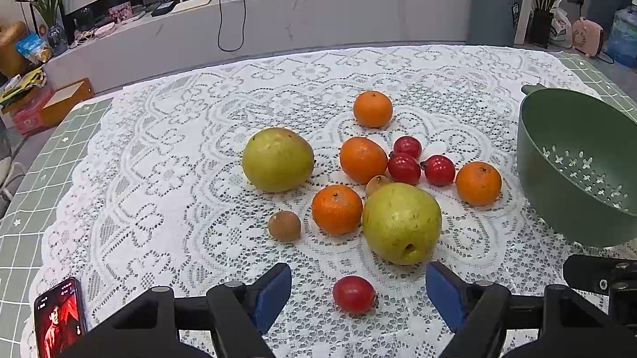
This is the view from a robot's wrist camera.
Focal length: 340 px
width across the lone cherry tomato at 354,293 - 1.3 inches
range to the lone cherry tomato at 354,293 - 9.0 inches
